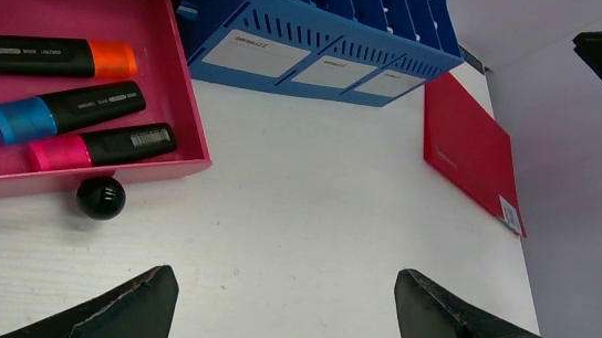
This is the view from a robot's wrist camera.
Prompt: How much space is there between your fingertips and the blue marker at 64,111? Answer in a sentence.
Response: The gap between the jaw tips and the blue marker at 64,111 is about 8.8in.

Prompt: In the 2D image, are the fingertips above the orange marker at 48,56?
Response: No.

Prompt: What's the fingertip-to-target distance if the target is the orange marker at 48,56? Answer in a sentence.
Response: The orange marker at 48,56 is located 9.8in from the end effector's fingertips.

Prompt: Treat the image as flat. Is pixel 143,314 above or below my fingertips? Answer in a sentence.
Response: Pixel 143,314 appears below the fingertips in the image.

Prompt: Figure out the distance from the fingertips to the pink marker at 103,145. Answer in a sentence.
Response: The distance from the fingertips to the pink marker at 103,145 is 8.4in.

